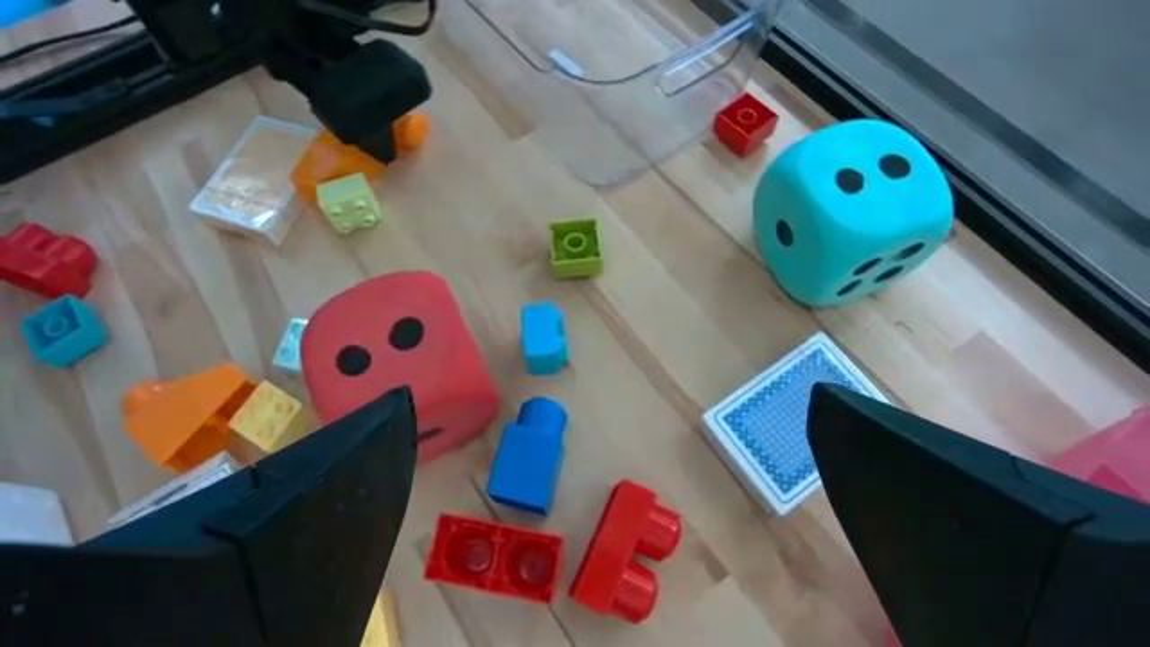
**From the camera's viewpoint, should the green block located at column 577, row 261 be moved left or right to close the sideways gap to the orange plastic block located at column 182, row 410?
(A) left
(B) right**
A

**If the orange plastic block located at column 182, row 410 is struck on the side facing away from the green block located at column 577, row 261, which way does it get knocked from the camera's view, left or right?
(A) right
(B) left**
A

